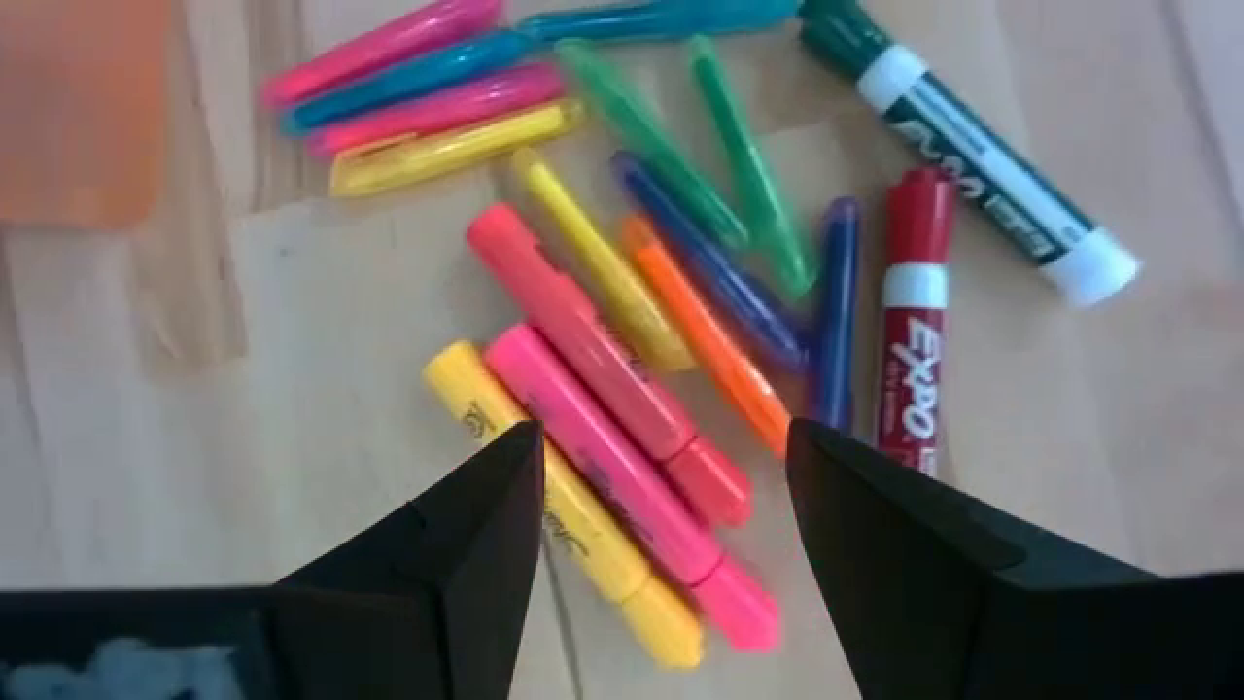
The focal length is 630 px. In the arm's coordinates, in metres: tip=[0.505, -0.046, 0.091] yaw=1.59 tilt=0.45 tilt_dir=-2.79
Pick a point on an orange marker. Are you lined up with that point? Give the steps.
Orange marker: pixel (735, 376)
Going straight down, the gripper lands at: (694, 424)
Offset right in the image ≈ 0.011 m
Offset up in the image ≈ 0.014 m
Image right, in the arm's axes = (cos(yaw), sin(yaw)) = (cos(1.59), sin(1.59)) = (-0.019, 1.000)
Image up, in the arm's axes = (-sin(yaw), cos(yaw)) = (-1.000, -0.019)
Move = offset right × image right + offset up × image up = 0.011 × (-0.019, 1.000) + 0.014 × (-1.000, -0.019) = (-0.014, 0.011) m
New position = tip + move = (0.505, -0.046) + (-0.014, 0.011) = (0.491, -0.035) m
Distance to move = √((-0.014)² + 0.011²) = 0.018 m
Lined up (within 0.02 m)? 0.018 < 0.02, so yes
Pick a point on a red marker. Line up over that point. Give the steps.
Red marker: pixel (922, 197)
Going straight down, the gripper lands at: (694, 424)
Offset right in the image ≈ 0.065 m
Offset up in the image ≈ 0.066 m
Image right, in the arm's axes = (cos(yaw), sin(yaw)) = (cos(1.59), sin(1.59)) = (-0.019, 1.000)
Image up, in the arm's axes = (-sin(yaw), cos(yaw)) = (-1.000, -0.019)
Move = offset right × image right + offset up × image up = 0.065 × (-0.019, 1.000) + 0.066 × (-1.000, -0.019) = (-0.067, 0.064) m
New position = tip + move = (0.505, -0.046) + (-0.067, 0.064) = (0.438, 0.018) m
Distance to move = √((-0.067)² + 0.064²) = 0.093 m
Already lined up (within 0.02 m)? 0.093 ≥ 0.02, so no
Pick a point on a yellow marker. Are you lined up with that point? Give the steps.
Yellow marker: pixel (636, 314)
Going straight down, the gripper lands at: (694, 424)
Offset right in the image ≈ -0.018 m
Offset up in the image ≈ 0.033 m
Image right, in the arm's axes = (cos(yaw), sin(yaw)) = (cos(1.59), sin(1.59)) = (-0.019, 1.000)
Image up, in the arm's axes = (-sin(yaw), cos(yaw)) = (-1.000, -0.019)
Move = offset right × image right + offset up × image up = -0.018 × (-0.019, 1.000) + 0.033 × (-1.000, -0.019) = (-0.033, -0.019) m
New position = tip + move = (0.505, -0.046) + (-0.033, -0.019) = (0.472, -0.065) m
Distance to move = √((-0.033)² + (-0.019)²) = 0.038 m
Lined up (within 0.02 m)? 0.038 ≥ 0.02, so no
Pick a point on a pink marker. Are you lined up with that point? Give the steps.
Pink marker: pixel (735, 603)
Going straight down, the gripper lands at: (694, 424)
Offset right in the image ≈ 0.011 m
Offset up in the image ≈ -0.052 m
Image right, in the arm's axes = (cos(yaw), sin(yaw)) = (cos(1.59), sin(1.59)) = (-0.019, 1.000)
Image up, in the arm's axes = (-sin(yaw), cos(yaw)) = (-1.000, -0.019)
Move = offset right × image right + offset up × image up = 0.011 × (-0.019, 1.000) + (-0.052) × (-1.000, -0.019) = (0.052, 0.012) m
New position = tip + move = (0.505, -0.046) + (0.052, 0.012) = (0.557, -0.034) m
Distance to move = √(0.052² + 0.012²) = 0.053 m
Lined up (within 0.02 m)? 0.053 ≥ 0.02, so no
